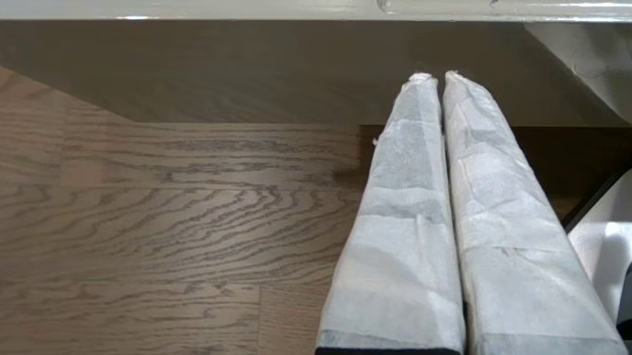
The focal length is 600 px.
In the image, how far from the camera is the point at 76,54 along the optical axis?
1.009ft

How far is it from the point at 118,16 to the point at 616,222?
47.0 cm

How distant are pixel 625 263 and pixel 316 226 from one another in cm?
40.3

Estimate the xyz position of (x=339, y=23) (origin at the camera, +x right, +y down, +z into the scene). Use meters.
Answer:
(0.010, -0.064, 0.244)

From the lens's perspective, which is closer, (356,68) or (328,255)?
(356,68)

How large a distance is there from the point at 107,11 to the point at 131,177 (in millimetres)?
636

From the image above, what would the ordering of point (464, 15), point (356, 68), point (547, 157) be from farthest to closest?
point (547, 157) > point (356, 68) > point (464, 15)

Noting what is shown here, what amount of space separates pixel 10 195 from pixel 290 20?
0.772 m

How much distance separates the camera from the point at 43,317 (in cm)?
86.3

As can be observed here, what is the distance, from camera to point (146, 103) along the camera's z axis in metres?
0.405

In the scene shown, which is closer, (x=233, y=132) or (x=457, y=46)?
(x=457, y=46)

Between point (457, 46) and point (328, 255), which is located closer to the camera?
point (457, 46)

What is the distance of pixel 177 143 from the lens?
865mm

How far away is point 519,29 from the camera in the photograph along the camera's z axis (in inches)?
9.34

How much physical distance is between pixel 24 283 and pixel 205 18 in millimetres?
742

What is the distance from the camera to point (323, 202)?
0.822 meters

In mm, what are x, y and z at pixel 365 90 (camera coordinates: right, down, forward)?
(29, -50, 342)

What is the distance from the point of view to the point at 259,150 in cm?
84.5

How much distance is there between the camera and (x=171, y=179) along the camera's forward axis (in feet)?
2.819

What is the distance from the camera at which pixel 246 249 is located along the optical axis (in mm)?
829

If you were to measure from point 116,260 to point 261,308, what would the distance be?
209mm

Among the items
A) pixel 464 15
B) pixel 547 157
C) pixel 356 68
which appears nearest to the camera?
pixel 464 15

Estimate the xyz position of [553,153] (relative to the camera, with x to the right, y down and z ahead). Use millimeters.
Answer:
(313, -31, 762)
